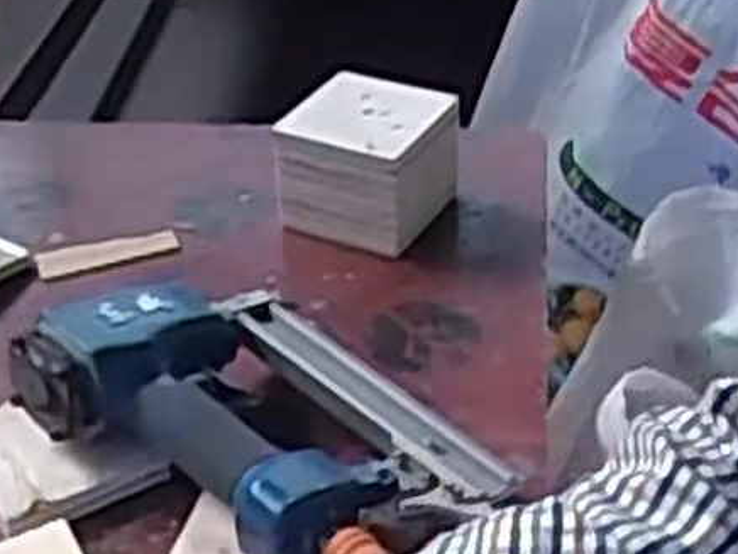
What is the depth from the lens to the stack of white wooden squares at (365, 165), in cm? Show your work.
Edge pixels: (274, 165), (458, 165)
Real size across the line of sight: about 12.5 cm
Size in the image = 458 - 274 = 184 px
Focal length: about 1350 px
Depth = focal length * real size / size in the image = 1350 * 12.5 / 184 = 91.7 cm
